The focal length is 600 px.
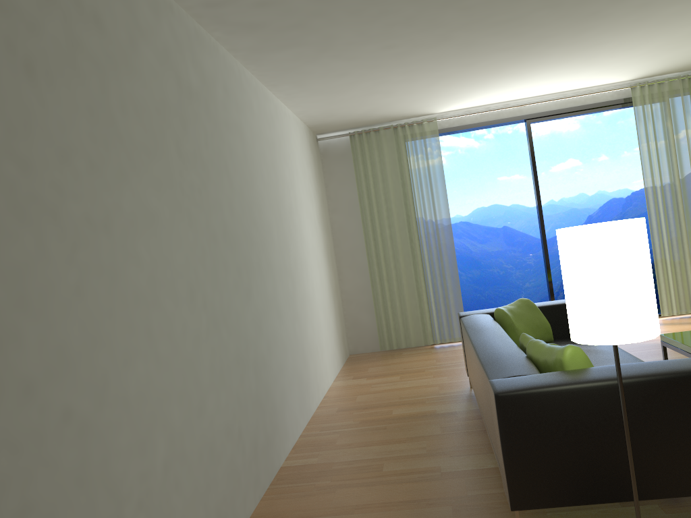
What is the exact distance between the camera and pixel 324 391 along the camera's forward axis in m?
5.35

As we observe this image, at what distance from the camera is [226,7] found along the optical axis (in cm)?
317

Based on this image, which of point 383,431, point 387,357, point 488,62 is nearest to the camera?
point 383,431

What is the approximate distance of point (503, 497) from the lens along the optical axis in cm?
285

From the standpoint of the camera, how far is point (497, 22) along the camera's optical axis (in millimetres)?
4023

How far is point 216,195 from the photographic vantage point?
127 inches

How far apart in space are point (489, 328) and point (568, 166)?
973 cm

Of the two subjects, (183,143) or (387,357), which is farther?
(387,357)

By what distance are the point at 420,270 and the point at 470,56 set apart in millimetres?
2757

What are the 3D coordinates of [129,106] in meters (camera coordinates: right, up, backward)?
(-0.85, 0.60, -2.35)

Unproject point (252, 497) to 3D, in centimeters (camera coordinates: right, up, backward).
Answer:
(-49, -124, -311)

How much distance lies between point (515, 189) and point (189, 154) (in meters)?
10.9

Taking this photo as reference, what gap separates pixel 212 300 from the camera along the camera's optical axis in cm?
295

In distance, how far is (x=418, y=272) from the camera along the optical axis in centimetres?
689

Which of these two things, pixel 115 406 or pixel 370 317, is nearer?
pixel 115 406

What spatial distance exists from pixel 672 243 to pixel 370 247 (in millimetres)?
3312

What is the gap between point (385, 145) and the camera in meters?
6.88

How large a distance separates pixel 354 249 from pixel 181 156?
4401 millimetres

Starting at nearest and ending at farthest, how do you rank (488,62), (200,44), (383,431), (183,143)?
1. (183,143)
2. (200,44)
3. (383,431)
4. (488,62)

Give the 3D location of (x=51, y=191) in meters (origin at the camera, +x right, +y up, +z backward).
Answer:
(-0.87, 0.20, -1.77)

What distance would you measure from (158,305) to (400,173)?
4.90 metres

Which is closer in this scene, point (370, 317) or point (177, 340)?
point (177, 340)

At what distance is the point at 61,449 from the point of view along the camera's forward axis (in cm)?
165
